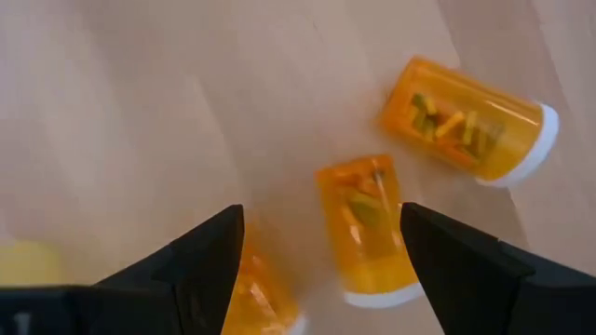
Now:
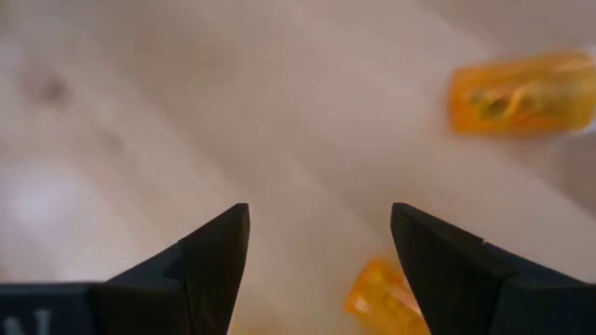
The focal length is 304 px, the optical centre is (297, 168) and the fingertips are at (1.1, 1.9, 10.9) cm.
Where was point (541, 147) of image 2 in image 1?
[446, 180]
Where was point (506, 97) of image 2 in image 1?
[444, 116]
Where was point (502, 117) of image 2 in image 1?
[430, 134]
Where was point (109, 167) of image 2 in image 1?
out of view
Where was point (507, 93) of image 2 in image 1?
[447, 112]
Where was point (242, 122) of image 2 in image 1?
out of view
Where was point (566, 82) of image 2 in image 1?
[499, 128]
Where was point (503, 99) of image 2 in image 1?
[441, 116]
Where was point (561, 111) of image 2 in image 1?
[481, 153]
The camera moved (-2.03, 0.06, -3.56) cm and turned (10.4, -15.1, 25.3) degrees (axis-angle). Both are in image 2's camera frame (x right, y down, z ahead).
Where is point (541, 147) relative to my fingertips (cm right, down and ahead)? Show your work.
Match in image 1: (446, 180)
Lens distortion: small, but the point shifts too little to triangulate reliably
Depth by eye ≈ 17.9 cm
Right of the camera ≈ 14.6 cm
Down from the camera ≈ -1.3 cm
Offset = (right, down, depth) - fingertips = (14.6, -1.3, 17.9) - (1.1, 1.9, 10.9) = (13.5, -3.2, 7.0) cm
Between the fingers? no
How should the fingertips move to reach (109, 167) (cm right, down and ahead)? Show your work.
Match in image 1: out of view, so can't triangulate
Depth by eye ≈ 27.2 cm
Right of the camera ≈ -17.0 cm
Down from the camera ≈ 0.0 cm
Offset = (right, down, depth) - fingertips = (-17.0, 0.0, 27.2) - (1.1, 1.9, 10.9) = (-18.1, -1.9, 16.3) cm
Between the fingers? no
